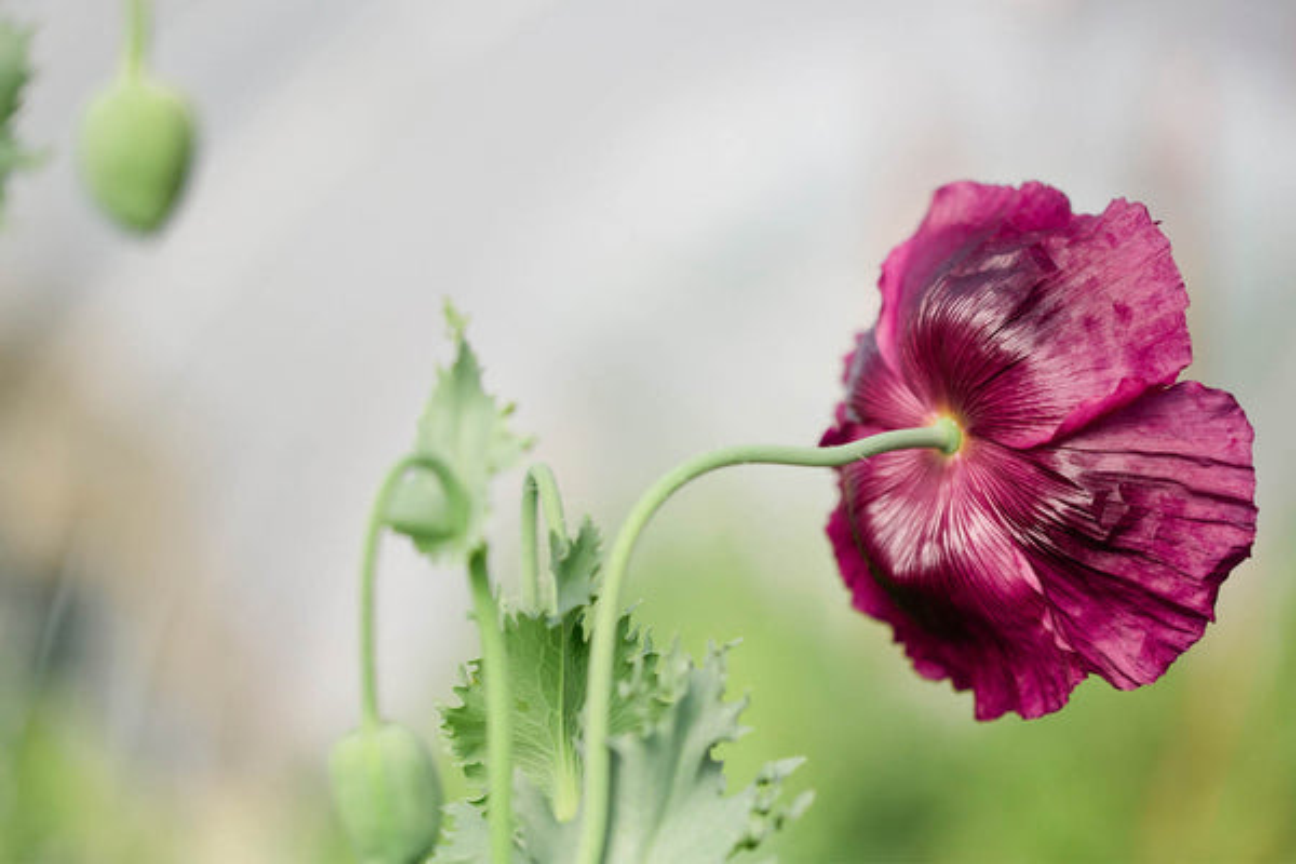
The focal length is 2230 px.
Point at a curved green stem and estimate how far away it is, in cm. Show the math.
Position in the image: (372, 569)
Opposite edges: (363, 722), (411, 454)
Size in the image = √((411 − 363)² + (722 − 454)²) = 272 px
Physical size ≈ 4.1 cm
Distance = focal length × physical size / size in the image = 2230 × 4.1 / 272 = 33.6 cm
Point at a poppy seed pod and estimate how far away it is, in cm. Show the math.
Position in the image: (137, 150)
Opposite edges: (135, 230), (139, 74)
Size in the image = √((139 − 135)² + (230 − 74)²) = 156 px
Physical size ≈ 2.8 cm
Distance = focal length × physical size / size in the image = 2230 × 2.8 / 156 = 40.0 cm
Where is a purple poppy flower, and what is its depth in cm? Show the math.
Position in the image: (1040, 452)
Opposite edges: (1018, 189), (1057, 707)
Size in the image = √((1057 − 1018)² + (707 − 189)²) = 519 px
Physical size ≈ 9.5 cm
Distance = focal length × physical size / size in the image = 2230 × 9.5 / 519 = 40.8 cm
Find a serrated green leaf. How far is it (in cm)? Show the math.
Position in the image: (556, 683)
Opposite edges: (519, 770), (597, 530)
Size in the image = √((597 − 519)² + (770 − 530)²) = 252 px
Physical size ≈ 4.4 cm
Distance = focal length × physical size / size in the image = 2230 × 4.4 / 252 = 38.9 cm
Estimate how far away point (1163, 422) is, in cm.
39.2
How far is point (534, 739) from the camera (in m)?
0.392
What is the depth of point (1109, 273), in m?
0.401
